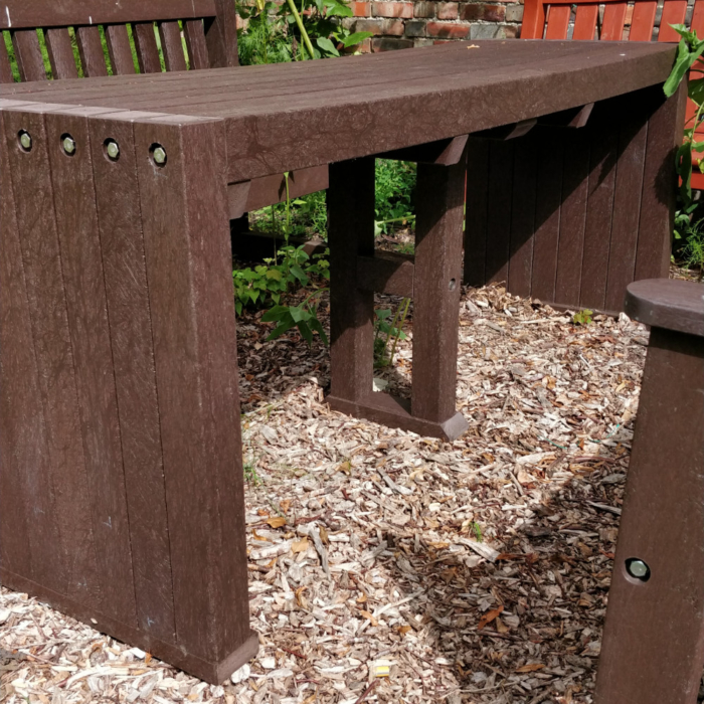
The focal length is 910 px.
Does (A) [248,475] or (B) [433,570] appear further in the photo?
(A) [248,475]

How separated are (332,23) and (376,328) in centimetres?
279

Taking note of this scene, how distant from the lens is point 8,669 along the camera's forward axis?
1897 millimetres

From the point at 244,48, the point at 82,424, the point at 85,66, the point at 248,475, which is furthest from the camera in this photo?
the point at 244,48

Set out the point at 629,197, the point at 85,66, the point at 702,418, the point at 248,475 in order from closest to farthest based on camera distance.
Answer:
the point at 702,418, the point at 248,475, the point at 85,66, the point at 629,197

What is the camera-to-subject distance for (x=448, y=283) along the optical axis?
8.84 feet

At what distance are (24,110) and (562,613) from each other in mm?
1558

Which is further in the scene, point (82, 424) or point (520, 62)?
point (520, 62)

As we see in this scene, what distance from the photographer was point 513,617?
2.07 metres

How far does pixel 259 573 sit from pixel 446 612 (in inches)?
18.0

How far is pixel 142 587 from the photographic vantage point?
1.87 meters

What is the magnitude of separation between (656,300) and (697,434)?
17 centimetres

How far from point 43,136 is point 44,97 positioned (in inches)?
12.1

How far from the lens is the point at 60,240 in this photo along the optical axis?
171 centimetres

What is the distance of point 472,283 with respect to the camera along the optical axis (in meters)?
4.31

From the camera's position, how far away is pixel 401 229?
5.23m

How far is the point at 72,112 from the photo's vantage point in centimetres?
161

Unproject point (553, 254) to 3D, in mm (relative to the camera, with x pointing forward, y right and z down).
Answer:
(4043, 895, -431)

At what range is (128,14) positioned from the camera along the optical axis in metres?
3.34

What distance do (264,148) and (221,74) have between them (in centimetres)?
107

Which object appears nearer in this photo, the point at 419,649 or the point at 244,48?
the point at 419,649

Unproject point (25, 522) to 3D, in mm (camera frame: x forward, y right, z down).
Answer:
(2066, -740, 387)

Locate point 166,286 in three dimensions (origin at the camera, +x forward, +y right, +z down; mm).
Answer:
(1580, -322, -114)
